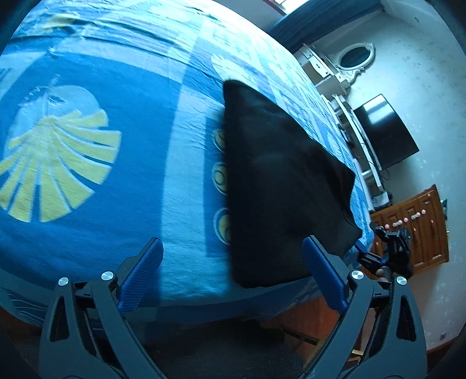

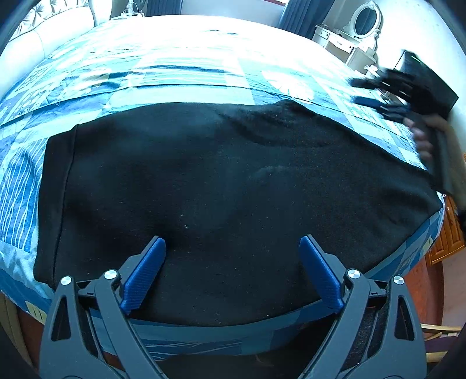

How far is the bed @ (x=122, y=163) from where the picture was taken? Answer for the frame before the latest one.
Roughly 12.5cm.
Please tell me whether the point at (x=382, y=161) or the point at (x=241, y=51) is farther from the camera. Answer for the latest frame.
The point at (x=241, y=51) is further away.
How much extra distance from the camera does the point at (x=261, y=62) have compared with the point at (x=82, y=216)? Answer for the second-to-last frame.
It's 39.7cm deeper.
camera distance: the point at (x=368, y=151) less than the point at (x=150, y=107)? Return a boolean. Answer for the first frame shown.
false
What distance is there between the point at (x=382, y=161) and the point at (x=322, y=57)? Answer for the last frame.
Estimated: 84.6cm.
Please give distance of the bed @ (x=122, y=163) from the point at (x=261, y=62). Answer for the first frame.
It's about 57.4cm.
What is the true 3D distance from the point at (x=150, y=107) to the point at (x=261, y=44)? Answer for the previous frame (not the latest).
Close to 83.4cm.
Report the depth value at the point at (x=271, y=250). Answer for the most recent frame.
It's 12.2cm away.
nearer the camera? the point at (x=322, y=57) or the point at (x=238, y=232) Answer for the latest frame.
The point at (x=238, y=232), I think.
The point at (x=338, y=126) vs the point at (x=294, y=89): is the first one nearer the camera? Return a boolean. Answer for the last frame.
true
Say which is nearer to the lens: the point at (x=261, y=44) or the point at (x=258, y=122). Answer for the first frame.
It looks like the point at (x=258, y=122) is nearer.
